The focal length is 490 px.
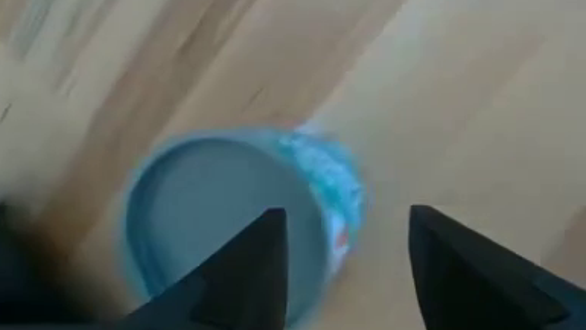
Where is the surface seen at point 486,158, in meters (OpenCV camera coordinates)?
(0.072, -0.002, 0.182)

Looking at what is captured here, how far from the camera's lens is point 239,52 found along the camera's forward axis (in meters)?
0.198

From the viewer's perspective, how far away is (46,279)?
233 millimetres

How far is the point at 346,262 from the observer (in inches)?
7.84

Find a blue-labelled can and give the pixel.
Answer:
(238, 222)

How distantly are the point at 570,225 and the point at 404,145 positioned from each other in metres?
0.067

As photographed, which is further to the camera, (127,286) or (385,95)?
(127,286)

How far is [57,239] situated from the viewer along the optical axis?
23.0 cm

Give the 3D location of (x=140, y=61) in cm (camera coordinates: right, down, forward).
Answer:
(-6.5, -4.4, 20.9)

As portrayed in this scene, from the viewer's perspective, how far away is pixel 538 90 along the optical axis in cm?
17.5

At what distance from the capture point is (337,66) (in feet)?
0.622

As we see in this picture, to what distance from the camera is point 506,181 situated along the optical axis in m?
0.181

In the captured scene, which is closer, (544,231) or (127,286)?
(544,231)

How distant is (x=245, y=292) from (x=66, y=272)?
0.632ft

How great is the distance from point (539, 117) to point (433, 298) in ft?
0.370

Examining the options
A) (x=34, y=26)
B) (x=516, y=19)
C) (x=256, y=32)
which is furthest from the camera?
(x=34, y=26)

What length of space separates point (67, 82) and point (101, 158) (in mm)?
37

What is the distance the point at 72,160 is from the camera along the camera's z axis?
0.730ft
